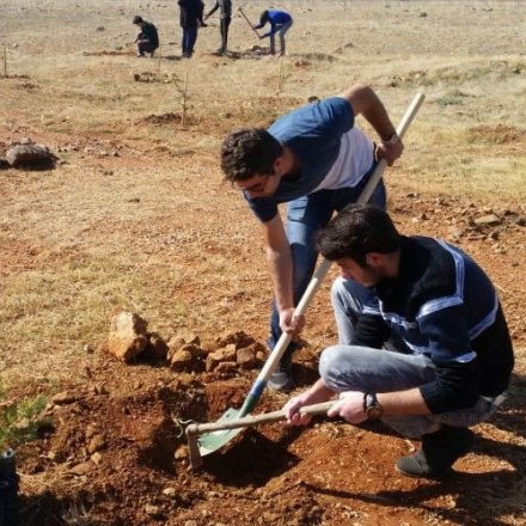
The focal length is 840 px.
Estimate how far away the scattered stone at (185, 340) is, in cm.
390.6
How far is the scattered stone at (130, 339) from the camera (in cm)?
381.2
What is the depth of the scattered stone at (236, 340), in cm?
391.6
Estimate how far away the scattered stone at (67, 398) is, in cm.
339.1
